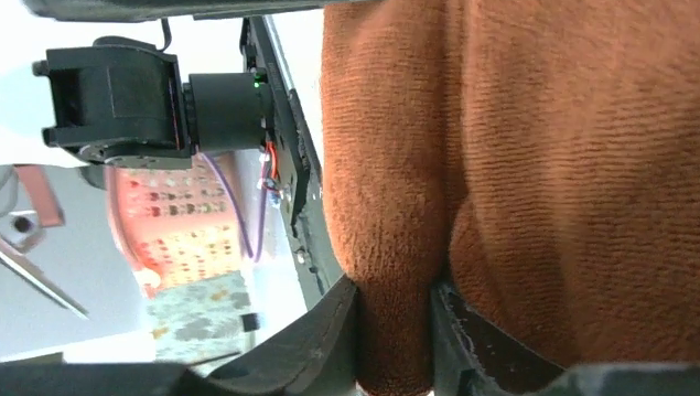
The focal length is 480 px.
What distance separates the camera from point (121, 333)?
204.1 centimetres

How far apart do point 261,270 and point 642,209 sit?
1.985 feet

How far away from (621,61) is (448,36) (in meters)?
0.05

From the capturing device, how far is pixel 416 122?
12.7 centimetres

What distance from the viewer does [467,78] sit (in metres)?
0.12

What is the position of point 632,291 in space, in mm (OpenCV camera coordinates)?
(52, 17, 82)

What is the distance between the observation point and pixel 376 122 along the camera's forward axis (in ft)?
0.43

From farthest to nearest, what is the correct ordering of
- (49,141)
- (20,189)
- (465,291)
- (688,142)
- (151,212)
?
(20,189)
(151,212)
(49,141)
(465,291)
(688,142)

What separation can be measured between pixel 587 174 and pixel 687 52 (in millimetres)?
27

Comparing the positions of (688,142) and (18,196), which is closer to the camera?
(688,142)

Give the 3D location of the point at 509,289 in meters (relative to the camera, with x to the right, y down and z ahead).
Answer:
(0.039, 0.023, 0.114)

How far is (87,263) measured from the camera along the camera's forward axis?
2070 mm

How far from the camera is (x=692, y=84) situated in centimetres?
7.1

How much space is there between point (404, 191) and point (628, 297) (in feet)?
0.20

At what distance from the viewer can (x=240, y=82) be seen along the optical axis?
0.39 meters

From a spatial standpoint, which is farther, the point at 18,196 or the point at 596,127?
the point at 18,196

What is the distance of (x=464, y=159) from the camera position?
0.12 meters

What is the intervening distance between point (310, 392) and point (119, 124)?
1.055 feet

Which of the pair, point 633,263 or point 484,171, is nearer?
point 633,263

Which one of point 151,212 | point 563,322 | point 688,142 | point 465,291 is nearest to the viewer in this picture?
point 688,142

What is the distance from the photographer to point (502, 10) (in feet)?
0.35

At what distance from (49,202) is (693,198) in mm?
925

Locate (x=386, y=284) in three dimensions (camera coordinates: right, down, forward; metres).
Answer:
(0.010, 0.023, 0.127)
